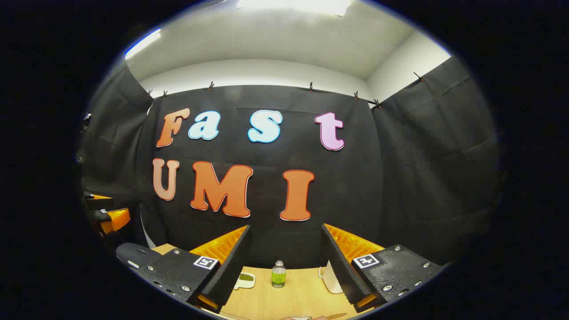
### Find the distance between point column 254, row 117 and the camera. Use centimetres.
The camera is 80.2 cm from point column 254, row 117.

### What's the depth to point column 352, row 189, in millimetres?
I'd say 710 mm.

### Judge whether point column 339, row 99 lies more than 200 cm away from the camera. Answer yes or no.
no

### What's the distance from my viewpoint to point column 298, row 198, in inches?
Maybe 26.7 in.

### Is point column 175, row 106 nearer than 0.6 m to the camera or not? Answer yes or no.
no

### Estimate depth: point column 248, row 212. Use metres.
0.643 m from the camera.

